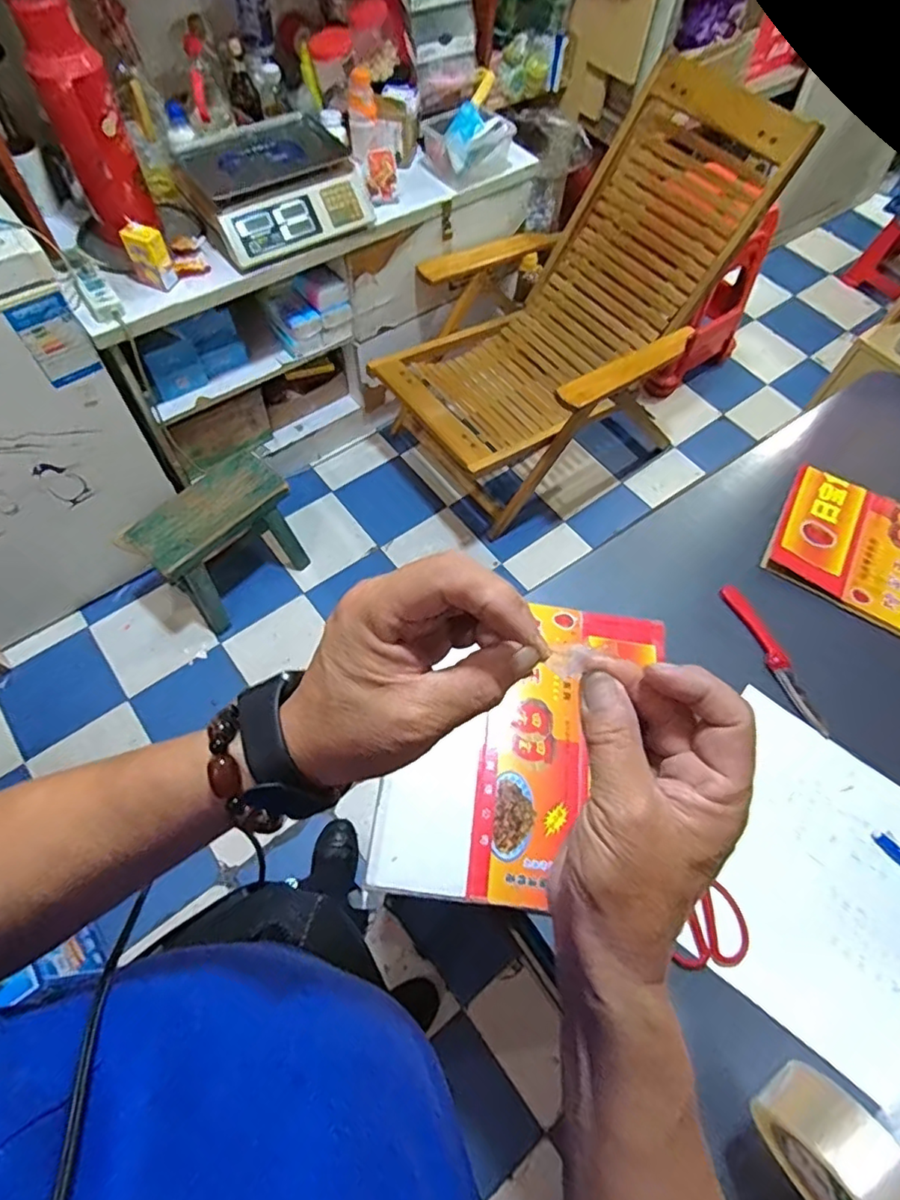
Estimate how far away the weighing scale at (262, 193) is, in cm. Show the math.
Edge pixels: (195, 211), (349, 153)
Actual size: about 37.3 cm
Size in pixels = sqrt((349 - 195)^2 + (211 - 153)^2) = 165 px
Focal length: about 590 px
Distance = focal length * actual size / size in pixels = 590 * 37.3 / 165 = 133.4 cm
